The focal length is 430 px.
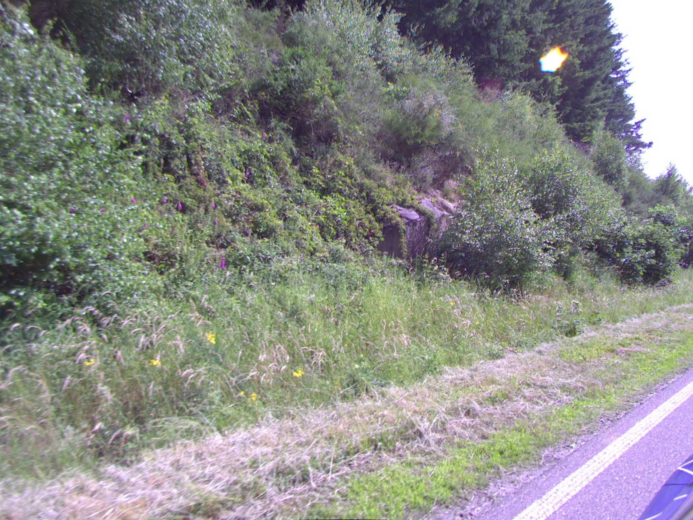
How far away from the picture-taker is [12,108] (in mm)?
3923

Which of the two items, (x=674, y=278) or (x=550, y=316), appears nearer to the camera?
(x=550, y=316)

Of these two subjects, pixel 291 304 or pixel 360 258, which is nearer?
pixel 291 304

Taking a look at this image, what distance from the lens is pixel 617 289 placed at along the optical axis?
46.0 ft

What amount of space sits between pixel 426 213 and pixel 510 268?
2.73 m

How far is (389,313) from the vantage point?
751 cm

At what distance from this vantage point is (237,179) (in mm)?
8537

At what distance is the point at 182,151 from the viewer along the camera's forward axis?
781cm

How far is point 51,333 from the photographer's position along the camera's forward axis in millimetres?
4163

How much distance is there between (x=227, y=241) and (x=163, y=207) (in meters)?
1.21

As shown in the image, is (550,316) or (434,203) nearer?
(550,316)

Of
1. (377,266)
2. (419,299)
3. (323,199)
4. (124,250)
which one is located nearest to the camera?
(124,250)

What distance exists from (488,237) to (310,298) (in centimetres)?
558

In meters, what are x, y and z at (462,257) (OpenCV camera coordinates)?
(3.00, -0.07, 11.10)

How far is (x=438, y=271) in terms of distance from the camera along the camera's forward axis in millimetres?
9849

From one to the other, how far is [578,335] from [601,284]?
20.2 feet

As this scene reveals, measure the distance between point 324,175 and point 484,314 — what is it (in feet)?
15.8

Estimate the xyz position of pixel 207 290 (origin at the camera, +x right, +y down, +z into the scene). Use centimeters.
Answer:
(-193, 41, 597)

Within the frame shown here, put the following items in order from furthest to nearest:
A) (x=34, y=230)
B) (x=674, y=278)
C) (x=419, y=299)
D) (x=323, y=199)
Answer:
(x=674, y=278) → (x=323, y=199) → (x=419, y=299) → (x=34, y=230)

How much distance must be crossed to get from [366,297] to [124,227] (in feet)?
12.7

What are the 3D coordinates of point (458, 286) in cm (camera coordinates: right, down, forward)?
(242, 55, 933)

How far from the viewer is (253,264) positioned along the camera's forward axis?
7.26 m

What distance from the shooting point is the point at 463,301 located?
28.0ft
